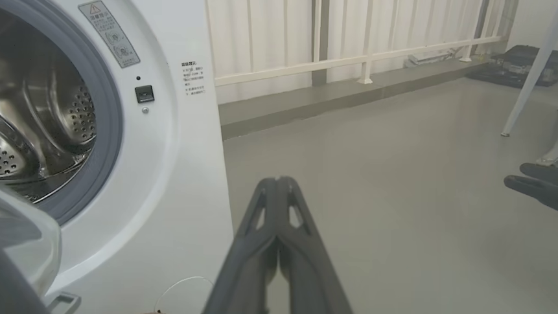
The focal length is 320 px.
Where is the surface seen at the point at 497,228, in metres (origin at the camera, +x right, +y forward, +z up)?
(0.568, 0.839, -0.188)

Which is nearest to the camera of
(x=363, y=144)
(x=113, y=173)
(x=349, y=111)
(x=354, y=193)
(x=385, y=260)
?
(x=113, y=173)

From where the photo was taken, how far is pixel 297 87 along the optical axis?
1661 millimetres

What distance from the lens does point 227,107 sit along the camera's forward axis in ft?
4.814

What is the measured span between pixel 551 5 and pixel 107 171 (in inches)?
83.62

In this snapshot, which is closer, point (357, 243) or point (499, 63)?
point (357, 243)

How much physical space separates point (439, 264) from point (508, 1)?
67.49 inches

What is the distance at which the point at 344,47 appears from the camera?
140.1 centimetres

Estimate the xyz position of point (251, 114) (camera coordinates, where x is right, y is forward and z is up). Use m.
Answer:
(-0.120, 1.392, 0.183)

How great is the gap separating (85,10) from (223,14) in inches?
36.45

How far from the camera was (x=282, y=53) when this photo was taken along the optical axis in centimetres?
134.6

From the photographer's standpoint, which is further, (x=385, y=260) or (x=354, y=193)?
(x=354, y=193)

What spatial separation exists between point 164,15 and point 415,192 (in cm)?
87.2

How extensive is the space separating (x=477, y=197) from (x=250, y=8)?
100.9cm

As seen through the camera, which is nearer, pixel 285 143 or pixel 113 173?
pixel 113 173

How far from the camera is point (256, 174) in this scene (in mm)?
1092

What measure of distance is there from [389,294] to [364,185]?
39.6 cm

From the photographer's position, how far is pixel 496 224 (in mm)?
851

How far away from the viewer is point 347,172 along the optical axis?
3.583 ft

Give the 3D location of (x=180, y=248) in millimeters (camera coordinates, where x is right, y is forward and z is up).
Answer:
(-155, 528, -145)

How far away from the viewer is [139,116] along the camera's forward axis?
428 mm

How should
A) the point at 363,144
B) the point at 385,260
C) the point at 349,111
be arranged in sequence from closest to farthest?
1. the point at 385,260
2. the point at 363,144
3. the point at 349,111

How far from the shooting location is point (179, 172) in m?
0.479
